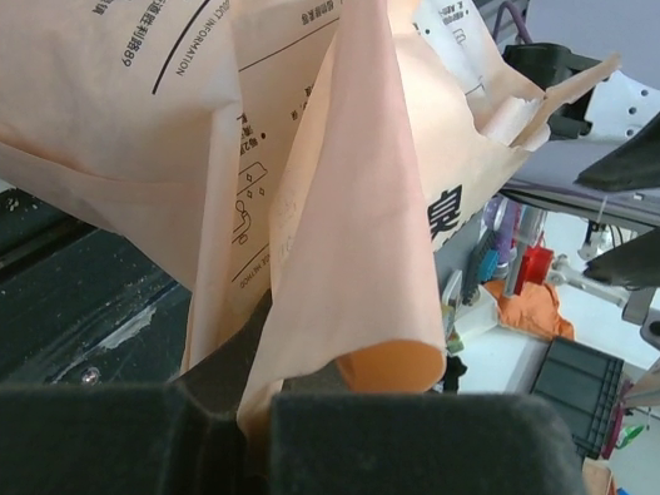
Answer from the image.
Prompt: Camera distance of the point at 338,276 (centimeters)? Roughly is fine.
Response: The depth is 9 cm.

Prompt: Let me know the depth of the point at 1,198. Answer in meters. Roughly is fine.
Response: 0.19 m, roughly.

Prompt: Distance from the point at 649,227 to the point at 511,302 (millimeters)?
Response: 1803 mm

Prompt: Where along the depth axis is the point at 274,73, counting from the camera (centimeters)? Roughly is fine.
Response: I'd estimate 14 cm.

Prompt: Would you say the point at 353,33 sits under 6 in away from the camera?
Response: yes

